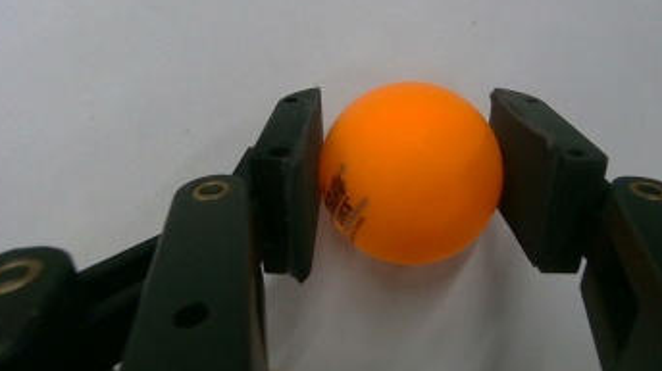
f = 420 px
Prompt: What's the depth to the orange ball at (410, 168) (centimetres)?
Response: 7.7 cm

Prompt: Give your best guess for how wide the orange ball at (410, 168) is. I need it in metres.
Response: 0.038 m

